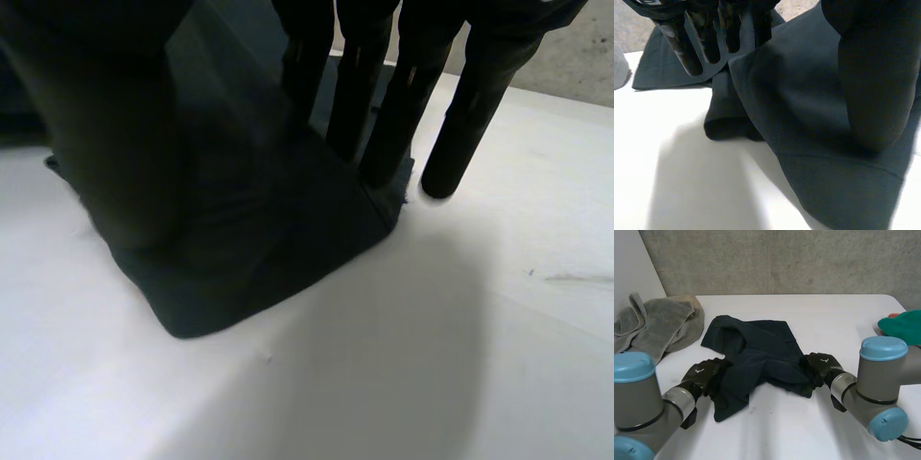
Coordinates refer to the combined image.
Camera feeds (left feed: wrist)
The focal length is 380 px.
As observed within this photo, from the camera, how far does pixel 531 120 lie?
38.2cm

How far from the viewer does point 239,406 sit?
0.128 metres

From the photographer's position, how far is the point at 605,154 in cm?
30.7

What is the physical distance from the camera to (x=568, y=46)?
20.43 inches

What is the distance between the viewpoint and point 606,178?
0.255 metres

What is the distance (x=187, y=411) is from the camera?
12.7 cm

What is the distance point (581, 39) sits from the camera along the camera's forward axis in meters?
0.509

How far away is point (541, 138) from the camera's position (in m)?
0.324

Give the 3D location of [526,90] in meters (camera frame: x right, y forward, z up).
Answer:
(0.338, 0.566, 0.206)

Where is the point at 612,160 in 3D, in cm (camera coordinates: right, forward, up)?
(24.1, 29.2, 5.2)
